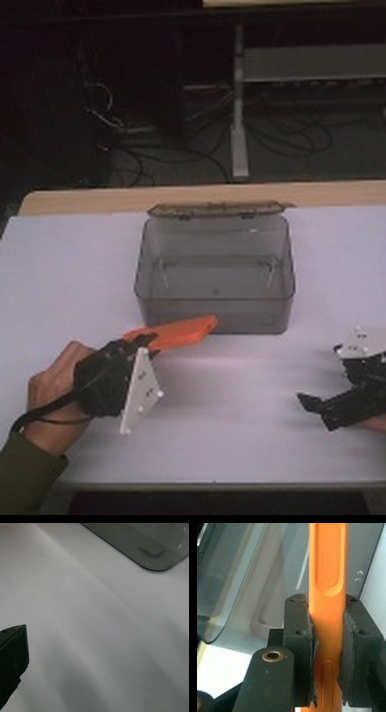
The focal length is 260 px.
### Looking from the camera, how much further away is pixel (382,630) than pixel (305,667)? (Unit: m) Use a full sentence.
Pixel (382,630) sits deeper in the scene than pixel (305,667), by 0.103 m.

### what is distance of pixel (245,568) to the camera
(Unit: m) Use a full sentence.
In this image, the depth of pixel (245,568) is roughly 0.152 m.

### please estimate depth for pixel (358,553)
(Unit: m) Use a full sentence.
The depth of pixel (358,553) is 0.200 m.

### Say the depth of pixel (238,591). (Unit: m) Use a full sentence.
From the viewpoint of this photo, pixel (238,591) is 0.151 m away.

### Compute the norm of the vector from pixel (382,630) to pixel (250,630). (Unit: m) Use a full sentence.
From pixel (382,630) to pixel (250,630) it is 0.092 m.

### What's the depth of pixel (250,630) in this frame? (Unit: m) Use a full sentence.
The depth of pixel (250,630) is 0.160 m.

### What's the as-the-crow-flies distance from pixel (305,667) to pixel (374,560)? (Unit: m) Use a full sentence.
Pixel (305,667) and pixel (374,560) sit about 0.156 m from each other.

